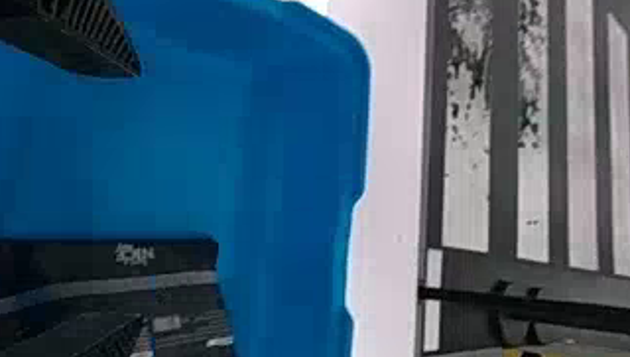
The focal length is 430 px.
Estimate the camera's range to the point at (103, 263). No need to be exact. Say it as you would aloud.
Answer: twenty-four centimetres
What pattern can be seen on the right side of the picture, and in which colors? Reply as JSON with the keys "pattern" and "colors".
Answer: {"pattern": "stripes", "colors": ["white", "dark grey"]}
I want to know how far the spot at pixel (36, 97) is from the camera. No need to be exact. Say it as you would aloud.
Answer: twenty-four centimetres
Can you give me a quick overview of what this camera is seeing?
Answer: A smooth blue surface that looks like the inside of a plastic bin fills much of the left side, with dark gripper-like parts at the upper left and lower left. Next to it is a plain pale upright strip. The right side shows a dark grey area with several whitish bars, some of them speckled.
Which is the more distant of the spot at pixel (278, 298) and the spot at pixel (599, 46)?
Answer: the spot at pixel (599, 46)
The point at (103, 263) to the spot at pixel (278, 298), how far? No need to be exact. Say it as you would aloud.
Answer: thirteen centimetres
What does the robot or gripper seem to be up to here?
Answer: Possibly reaching into a blue bin
